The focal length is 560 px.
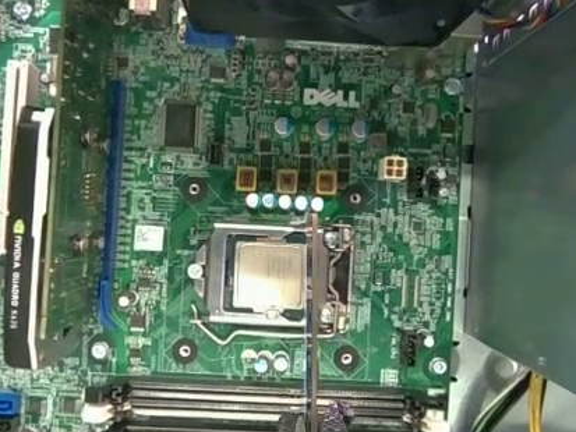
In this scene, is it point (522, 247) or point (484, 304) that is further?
point (484, 304)

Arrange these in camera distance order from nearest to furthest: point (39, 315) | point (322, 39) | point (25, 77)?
point (39, 315) < point (322, 39) < point (25, 77)

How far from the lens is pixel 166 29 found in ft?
0.844

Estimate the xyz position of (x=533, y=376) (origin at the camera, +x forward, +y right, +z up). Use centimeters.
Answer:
(24.6, 10.9, -7.2)

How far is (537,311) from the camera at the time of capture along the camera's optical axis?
0.203 metres

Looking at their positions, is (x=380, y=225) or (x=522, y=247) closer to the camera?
(x=522, y=247)

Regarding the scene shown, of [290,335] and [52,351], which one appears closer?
[52,351]

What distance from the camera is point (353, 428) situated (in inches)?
10.07

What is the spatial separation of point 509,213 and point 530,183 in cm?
2.1

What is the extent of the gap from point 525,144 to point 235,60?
0.133 metres

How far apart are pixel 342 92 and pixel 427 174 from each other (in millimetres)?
56

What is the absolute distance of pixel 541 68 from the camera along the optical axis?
0.689ft

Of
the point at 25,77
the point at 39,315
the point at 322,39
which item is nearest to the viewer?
the point at 39,315

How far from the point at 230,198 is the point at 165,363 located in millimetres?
82

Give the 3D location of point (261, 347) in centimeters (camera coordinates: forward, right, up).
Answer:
(25.8, -1.2, -6.2)

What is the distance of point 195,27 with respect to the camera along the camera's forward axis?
0.197m

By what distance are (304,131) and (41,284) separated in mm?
135

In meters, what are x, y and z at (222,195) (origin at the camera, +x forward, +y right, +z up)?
(0.259, -0.031, 0.009)

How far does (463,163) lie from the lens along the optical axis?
10.77 inches

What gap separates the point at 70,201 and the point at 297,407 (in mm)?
136

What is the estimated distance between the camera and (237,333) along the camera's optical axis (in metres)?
0.254

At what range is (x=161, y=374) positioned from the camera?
0.255 meters

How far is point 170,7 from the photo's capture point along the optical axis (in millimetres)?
254
